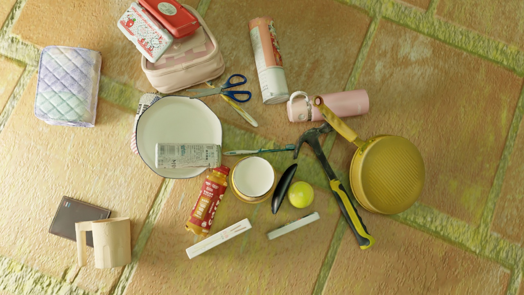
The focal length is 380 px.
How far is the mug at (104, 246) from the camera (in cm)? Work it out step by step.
Edges: (76, 243), (130, 243)
Physical span parallel to the image plane ≈ 12.6 cm
Span in pixels = 130 − 76 = 54 px
Distance from the camera = focal length × physical span / span in pixels = 380 × 12.6 / 54 = 88.7 cm
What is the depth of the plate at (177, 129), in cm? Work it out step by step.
Edges: (136, 137), (222, 137)
Physical span parallel to the image plane ≈ 21.1 cm
Span in pixels = 222 − 136 = 86 px
Distance from the camera = focal length × physical span / span in pixels = 380 × 21.1 / 86 = 93.2 cm
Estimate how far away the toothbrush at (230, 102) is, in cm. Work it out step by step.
Edges: (207, 81), (257, 126)
Physical span parallel to the image plane ≈ 17.4 cm
Span in pixels = √((257 − 207)² + (126 − 81)²) = 67 px
Distance from the camera = focal length × physical span / span in pixels = 380 × 17.4 / 67 = 98.7 cm
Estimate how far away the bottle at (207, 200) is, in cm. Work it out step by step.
Edges: (222, 165), (194, 234)
Physical span parallel to the image plane ≈ 18.1 cm
Span in pixels = √((222 − 194)² + (234 − 165)²) = 74 px
Distance from the camera = focal length × physical span / span in pixels = 380 × 18.1 / 74 = 92.9 cm
